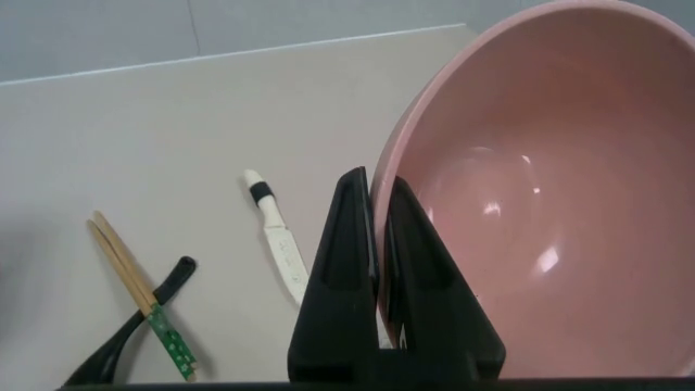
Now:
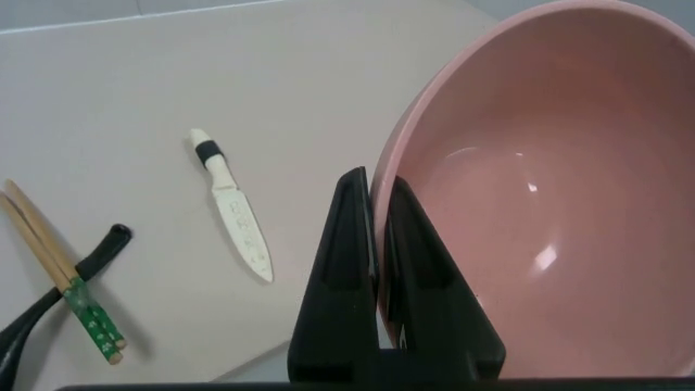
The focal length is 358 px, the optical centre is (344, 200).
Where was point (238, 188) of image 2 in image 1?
[286, 227]
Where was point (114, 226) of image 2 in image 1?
[182, 258]
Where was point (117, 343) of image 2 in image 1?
[192, 365]
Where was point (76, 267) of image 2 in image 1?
[154, 293]
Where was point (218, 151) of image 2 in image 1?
[270, 192]
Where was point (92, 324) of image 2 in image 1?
[172, 346]
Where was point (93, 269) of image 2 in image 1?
[167, 295]
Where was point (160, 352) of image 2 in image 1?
[221, 373]
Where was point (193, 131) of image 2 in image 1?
[247, 172]
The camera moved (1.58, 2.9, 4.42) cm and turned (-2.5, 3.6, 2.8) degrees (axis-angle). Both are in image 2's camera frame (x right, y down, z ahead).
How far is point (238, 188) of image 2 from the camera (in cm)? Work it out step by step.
In image 1: (286, 227)
Lens distortion: small
Corrected for the turn = (286, 227) rotated by (2.5, -3.6, -2.8) degrees = (264, 215)
Parallax in y = 215 - 188 = 27 px
Pixels from centre = 215 - 200 = 15 px
Depth = (focal length * move down - pixels from centre * move ahead) / parallax = (358 * 2.9 - 15 * 4.42) / 27 = (1038.2 - 66.3) / 27 = 971.9 / 27 = 36.0 cm
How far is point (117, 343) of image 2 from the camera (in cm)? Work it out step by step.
In image 1: (192, 365)
Lens distortion: small
Corrected for the turn = (192, 365) rotated by (2.5, -3.6, -2.8) degrees = (176, 359)
Parallax in x = 176 - 117 = 59 px
Pixels from centre = 176 - 344 = -168 px
Depth = (focal length * move right - pixels from centre * move ahead) / parallax = (358 * 1.58 - (-168) * 4.42) / 59 = (565.64 - (-742.56)) / 59 = 1308.2 / 59 = 22.2 cm
